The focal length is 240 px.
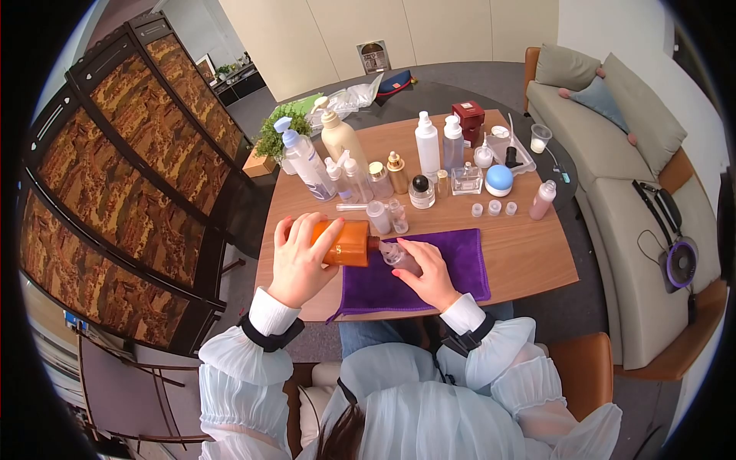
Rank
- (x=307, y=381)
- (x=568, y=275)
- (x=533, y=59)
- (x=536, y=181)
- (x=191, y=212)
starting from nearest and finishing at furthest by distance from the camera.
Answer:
(x=568, y=275)
(x=536, y=181)
(x=307, y=381)
(x=533, y=59)
(x=191, y=212)

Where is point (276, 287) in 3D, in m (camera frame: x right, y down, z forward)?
(-0.139, 0.084, 0.295)

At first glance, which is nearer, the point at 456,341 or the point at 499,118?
the point at 456,341

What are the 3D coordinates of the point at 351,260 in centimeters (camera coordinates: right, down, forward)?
(-3.6, 4.6, 32.3)

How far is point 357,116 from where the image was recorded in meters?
0.812

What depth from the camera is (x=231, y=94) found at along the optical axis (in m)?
2.854

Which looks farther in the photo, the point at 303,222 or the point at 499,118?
the point at 499,118

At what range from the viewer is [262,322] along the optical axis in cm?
27.3

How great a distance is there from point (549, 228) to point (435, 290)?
0.987 feet

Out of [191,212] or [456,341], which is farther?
[191,212]

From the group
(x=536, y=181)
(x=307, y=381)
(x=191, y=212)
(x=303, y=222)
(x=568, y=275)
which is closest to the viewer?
(x=303, y=222)

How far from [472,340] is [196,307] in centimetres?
139.3

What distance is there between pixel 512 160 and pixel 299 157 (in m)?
0.489

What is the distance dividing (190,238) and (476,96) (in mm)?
1583

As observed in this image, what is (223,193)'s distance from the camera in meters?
1.450

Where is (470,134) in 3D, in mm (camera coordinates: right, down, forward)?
(233, -233, 526)

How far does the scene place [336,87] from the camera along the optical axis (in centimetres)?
207.6

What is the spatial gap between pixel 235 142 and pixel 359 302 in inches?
68.20

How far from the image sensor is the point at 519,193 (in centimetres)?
46.6

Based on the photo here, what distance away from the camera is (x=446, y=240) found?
0.459m

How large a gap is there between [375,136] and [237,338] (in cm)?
61.3

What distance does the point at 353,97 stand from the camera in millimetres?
826

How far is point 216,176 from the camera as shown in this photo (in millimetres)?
1304
